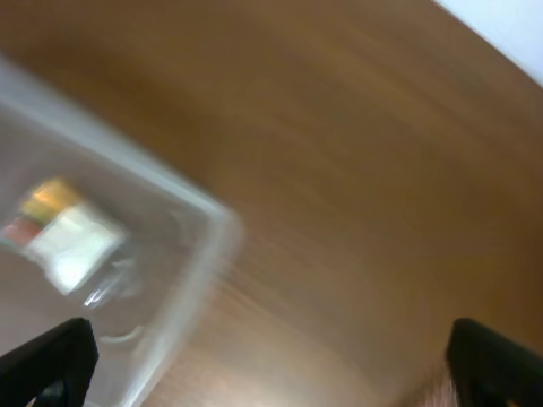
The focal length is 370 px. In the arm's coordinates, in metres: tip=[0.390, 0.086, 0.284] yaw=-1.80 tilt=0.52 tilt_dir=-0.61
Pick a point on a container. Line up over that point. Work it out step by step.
Container: pixel (2, 139)
Where the gripper would land: (209, 250)
Gap right in the image ≈ -0.199 m
Gap up in the image ≈ 0.106 m
Image right, in the arm's axes = (cos(yaw), sin(yaw)) = (cos(-1.80), sin(-1.80)) = (-0.227, -0.974)
Image up, in the arm's axes = (-sin(yaw), cos(yaw)) = (0.974, -0.227)
Move = gap right × image right + gap up × image up = -0.199 × (-0.227, -0.974) + 0.106 × (0.974, -0.227) = (0.148, 0.170) m
Target = tip + move = (0.390, 0.086) + (0.148, 0.170) = (0.538, 0.256) m
Length of the move = √(0.148² + 0.170²) = 0.225 m
Lined up before moving (within 0.02 m)? 0.225 ≥ 0.02, so no
